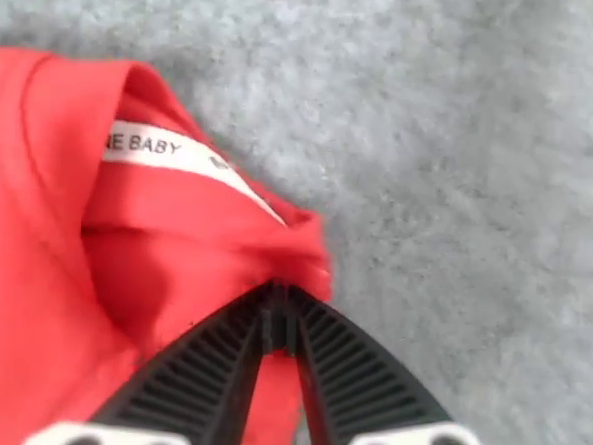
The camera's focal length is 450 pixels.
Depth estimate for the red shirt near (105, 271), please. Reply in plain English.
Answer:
Approximately 11.8 cm.
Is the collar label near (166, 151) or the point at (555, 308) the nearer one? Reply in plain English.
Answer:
the collar label near (166, 151)
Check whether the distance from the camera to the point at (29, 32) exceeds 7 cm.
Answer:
yes
